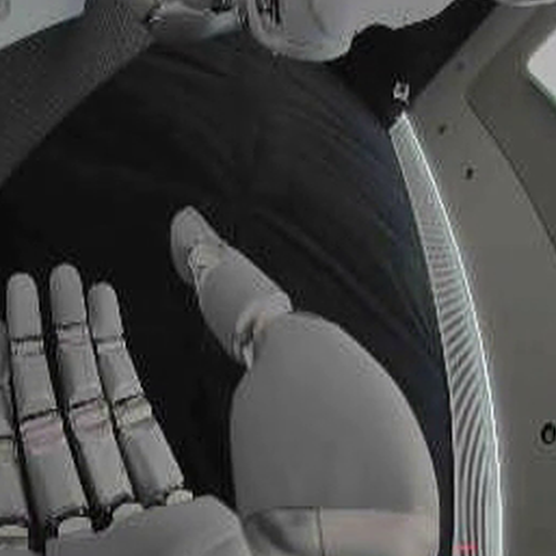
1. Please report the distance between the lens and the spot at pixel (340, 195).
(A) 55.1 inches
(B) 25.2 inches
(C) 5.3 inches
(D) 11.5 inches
(A)
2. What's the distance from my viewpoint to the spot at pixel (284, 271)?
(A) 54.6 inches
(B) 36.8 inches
(B)
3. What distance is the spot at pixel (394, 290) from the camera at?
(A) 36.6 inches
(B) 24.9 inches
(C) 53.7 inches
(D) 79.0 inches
(C)
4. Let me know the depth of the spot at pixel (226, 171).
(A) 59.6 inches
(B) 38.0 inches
(B)
